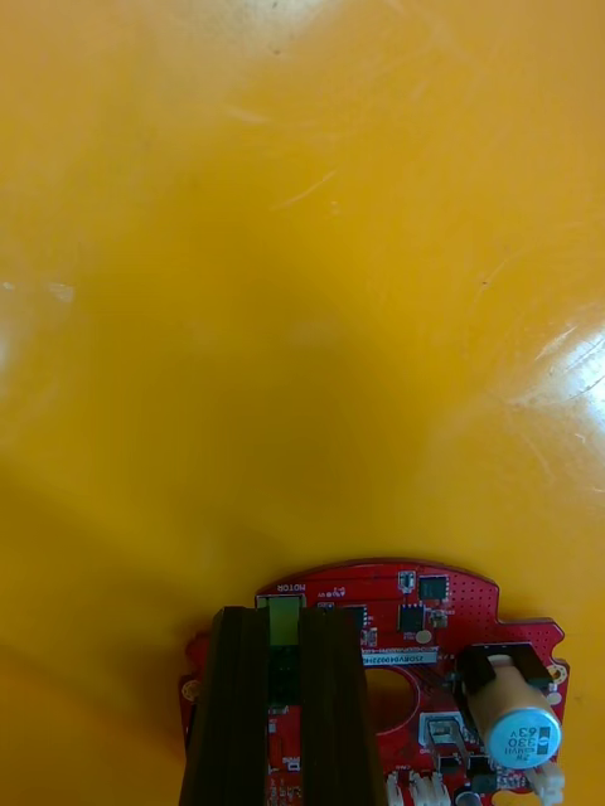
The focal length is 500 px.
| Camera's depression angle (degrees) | 65 deg |
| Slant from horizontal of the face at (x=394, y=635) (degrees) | 3 deg |
